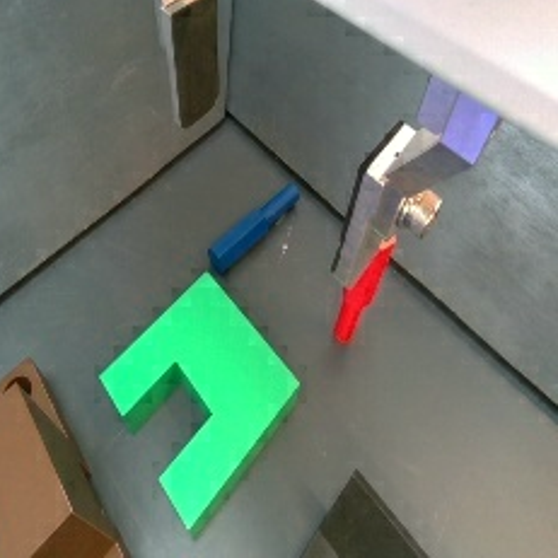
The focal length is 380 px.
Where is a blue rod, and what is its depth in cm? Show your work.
Pixel: (254, 230)
Edge pixels: (245, 217), (265, 237)
Span in the image = sqrt((265 - 245)^2 + (237 - 217)^2) = 28 px
Actual span ≈ 2.4 cm
Depth = focal length * actual span / span in the image = 380 * 2.4 / 28 = 32.6 cm
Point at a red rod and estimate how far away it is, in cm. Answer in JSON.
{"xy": [363, 291], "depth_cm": 25.8}
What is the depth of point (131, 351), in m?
0.273
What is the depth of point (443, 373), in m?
0.300
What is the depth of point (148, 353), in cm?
27.2
